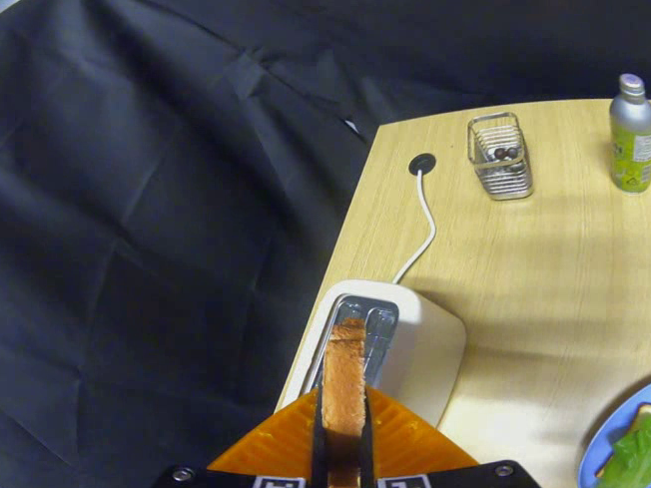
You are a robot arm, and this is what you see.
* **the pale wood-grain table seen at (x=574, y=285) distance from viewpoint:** 12.2 inches
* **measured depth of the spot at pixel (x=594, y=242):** 12.3 inches
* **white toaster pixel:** (x=419, y=340)
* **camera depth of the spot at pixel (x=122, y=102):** 25.2 inches
